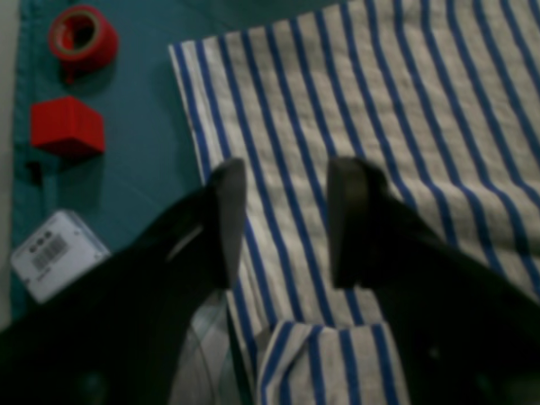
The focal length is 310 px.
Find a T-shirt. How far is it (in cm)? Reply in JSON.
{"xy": [436, 112], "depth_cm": 20.4}
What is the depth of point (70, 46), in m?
0.241
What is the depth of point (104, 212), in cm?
22.0
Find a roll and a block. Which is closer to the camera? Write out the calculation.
Roll: at (82, 37), depth ~ 24.8 cm
Block: at (66, 124), depth ~ 20.1 cm
Comparison: 20.1 < 24.8
Closer: block
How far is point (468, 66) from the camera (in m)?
0.207
